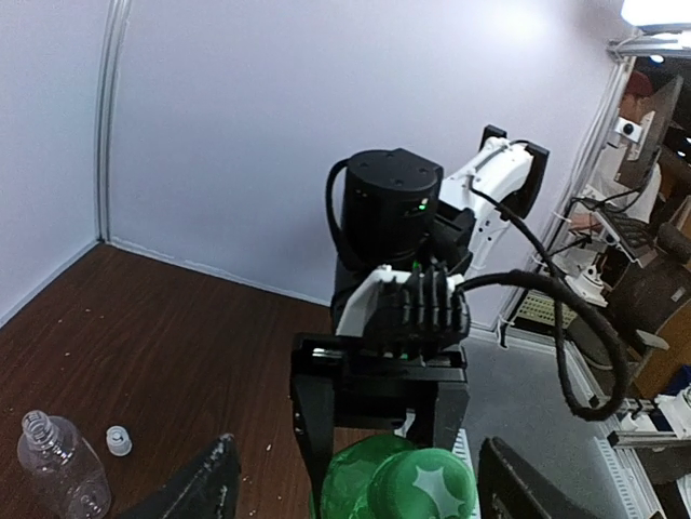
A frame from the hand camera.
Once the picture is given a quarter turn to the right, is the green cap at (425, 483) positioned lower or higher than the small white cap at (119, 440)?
Lower.
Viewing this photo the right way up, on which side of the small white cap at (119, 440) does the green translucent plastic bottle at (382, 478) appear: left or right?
Right.
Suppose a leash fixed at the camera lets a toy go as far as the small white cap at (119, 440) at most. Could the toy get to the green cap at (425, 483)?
Yes.
